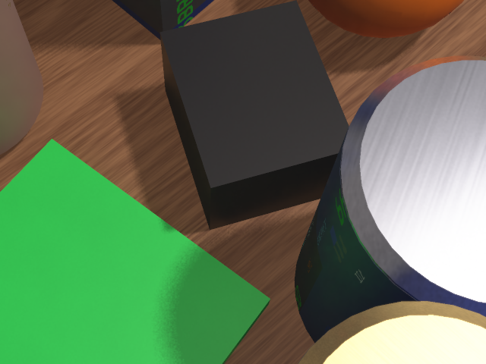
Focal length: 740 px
1. Which of point (20, 27) and point (272, 1) is the camera farther from?
Point (272, 1).
2. I need to know: is point (29, 302) over 54 cm from the camera?
No.
3. how far away is point (20, 27) from the block located at (253, 111)
~8.9 cm.
4. Give the depth of the block located at (253, 111) relative to the camera.
~26.2 cm.
5. How far away from the viewer does point (281, 82) sit?
~26.8 cm.
6. If you measured straight from point (121, 265) to point (281, 82) with a ruler, what would you get?
~8.9 cm.
